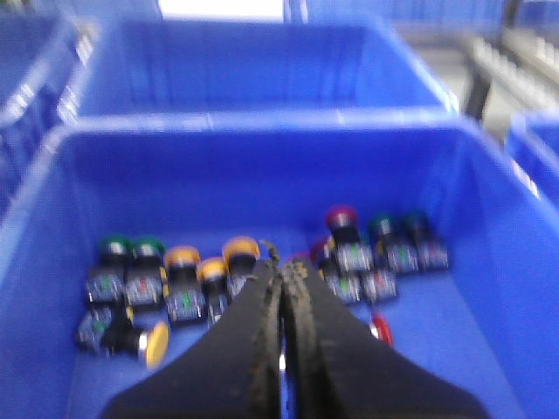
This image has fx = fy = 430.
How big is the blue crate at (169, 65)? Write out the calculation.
True size ≈ 42.6 cm
Opposite edges: (82, 71), (422, 62)
Apparent size = √((422 − 82)² + (71 − 62)²) = 340 px
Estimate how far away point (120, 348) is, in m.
0.390
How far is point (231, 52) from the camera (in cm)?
70.0
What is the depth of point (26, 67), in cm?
63.6
